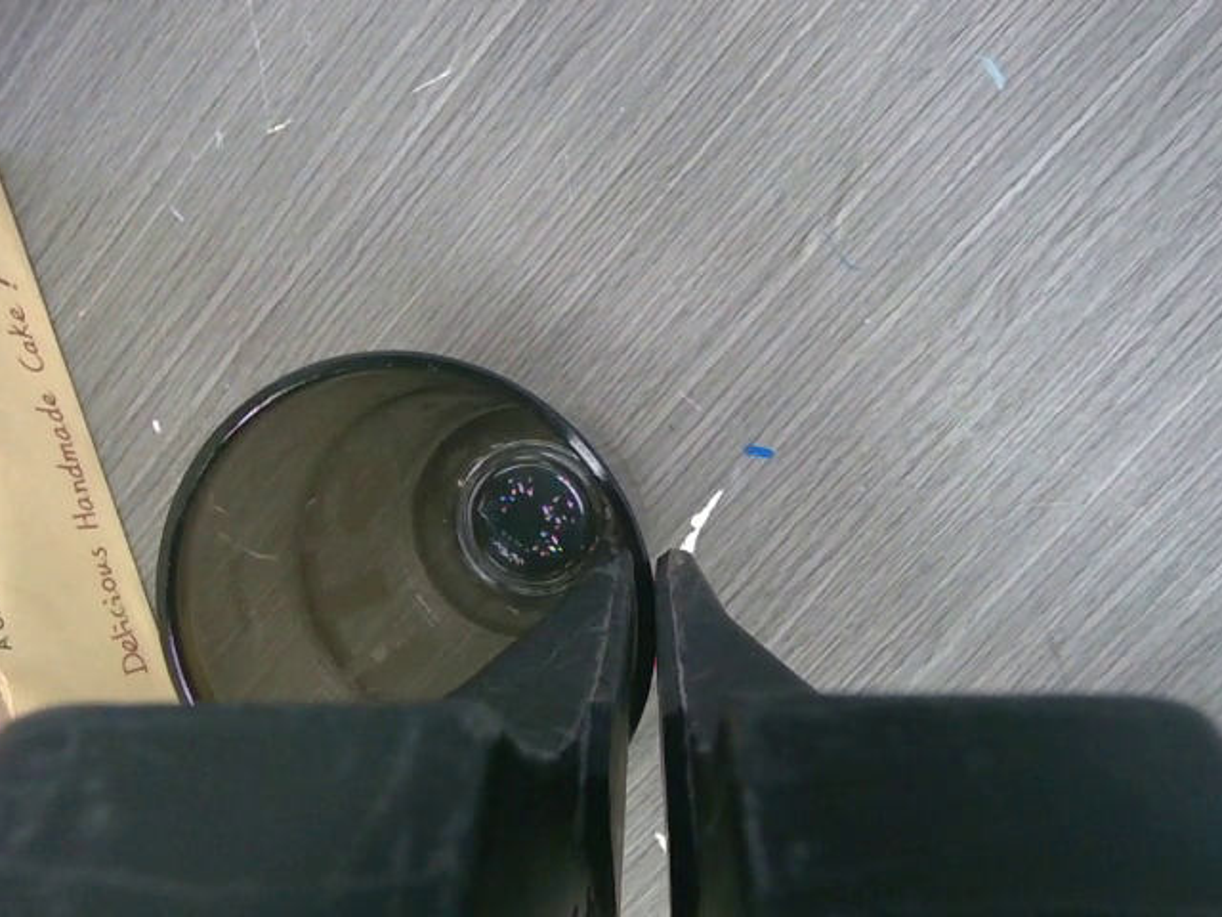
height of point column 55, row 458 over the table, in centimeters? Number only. 1.6
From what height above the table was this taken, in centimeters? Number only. 22.5
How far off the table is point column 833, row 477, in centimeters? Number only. 0.0
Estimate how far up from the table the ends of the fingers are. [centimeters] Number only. 7.9
